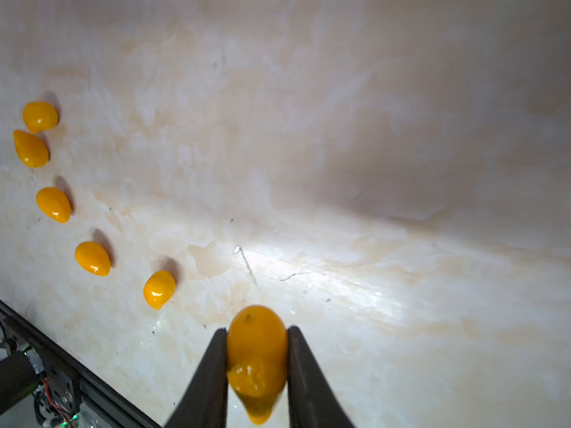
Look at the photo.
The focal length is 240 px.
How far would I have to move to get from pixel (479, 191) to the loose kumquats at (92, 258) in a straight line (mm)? 299 mm
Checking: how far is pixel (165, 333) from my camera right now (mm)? 230 mm
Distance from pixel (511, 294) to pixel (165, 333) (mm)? 258 mm
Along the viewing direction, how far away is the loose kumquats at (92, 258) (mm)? 217 mm
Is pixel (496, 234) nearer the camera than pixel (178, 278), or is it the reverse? pixel (496, 234)
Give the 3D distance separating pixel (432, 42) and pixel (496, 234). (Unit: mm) 90 mm
